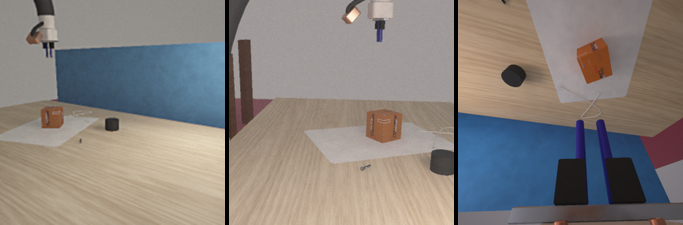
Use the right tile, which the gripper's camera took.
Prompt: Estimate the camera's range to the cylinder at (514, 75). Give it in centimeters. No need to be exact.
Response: 34

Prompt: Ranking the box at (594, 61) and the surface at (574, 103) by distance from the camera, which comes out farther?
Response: surface at (574, 103)

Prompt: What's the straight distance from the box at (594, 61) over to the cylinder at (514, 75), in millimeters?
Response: 254

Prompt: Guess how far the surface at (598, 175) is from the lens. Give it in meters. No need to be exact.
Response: 0.56

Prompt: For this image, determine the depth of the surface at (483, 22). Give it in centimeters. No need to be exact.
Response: 29

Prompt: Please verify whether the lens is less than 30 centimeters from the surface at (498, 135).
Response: No.

